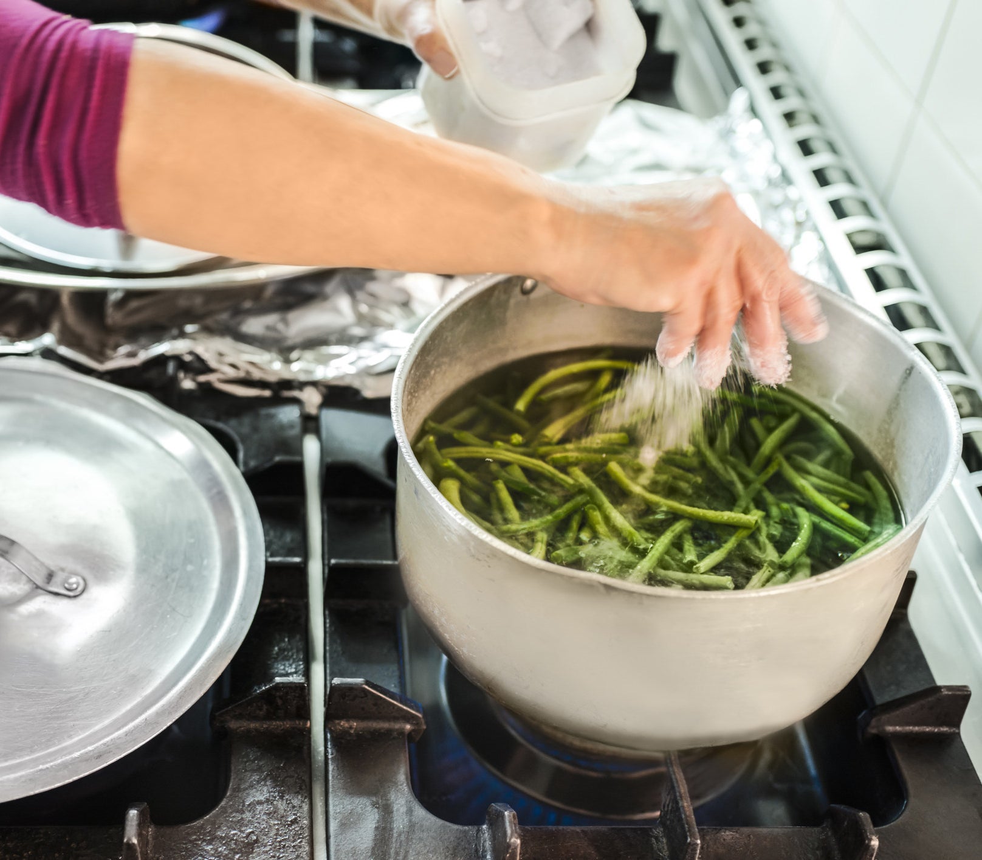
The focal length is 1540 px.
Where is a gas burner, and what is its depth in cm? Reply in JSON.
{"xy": [580, 761], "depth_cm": 92.4}
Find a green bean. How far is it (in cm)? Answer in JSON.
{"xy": [677, 506], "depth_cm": 91.1}
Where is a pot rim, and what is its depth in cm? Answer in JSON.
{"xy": [655, 589], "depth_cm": 72.6}
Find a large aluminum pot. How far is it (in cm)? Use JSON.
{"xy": [651, 628], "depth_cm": 74.7}
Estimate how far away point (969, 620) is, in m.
0.970
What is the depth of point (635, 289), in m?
0.837
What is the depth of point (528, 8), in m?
1.156
